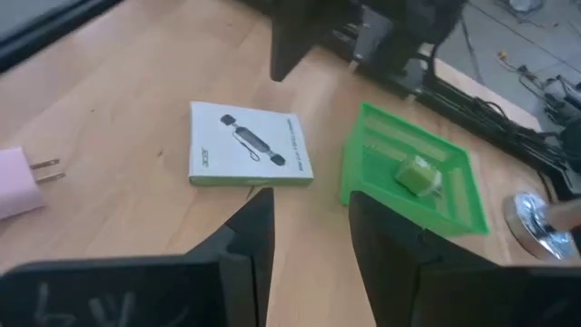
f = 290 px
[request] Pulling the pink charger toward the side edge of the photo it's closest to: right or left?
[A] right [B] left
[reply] B
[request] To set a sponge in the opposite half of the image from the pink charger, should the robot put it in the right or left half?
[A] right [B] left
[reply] A
